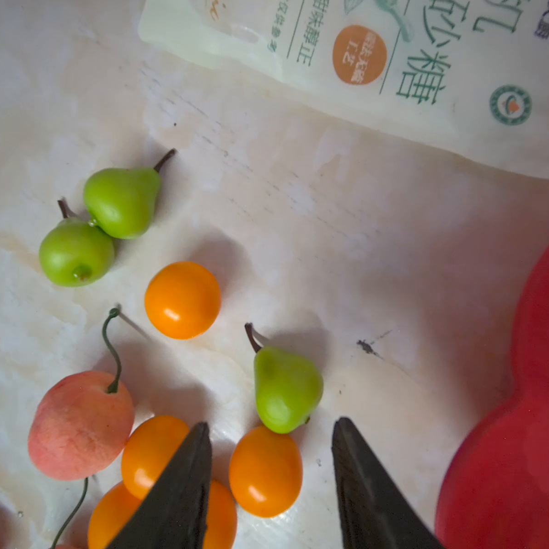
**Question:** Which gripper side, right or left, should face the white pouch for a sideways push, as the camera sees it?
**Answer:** right

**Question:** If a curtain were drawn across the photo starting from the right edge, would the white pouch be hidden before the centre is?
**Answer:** yes

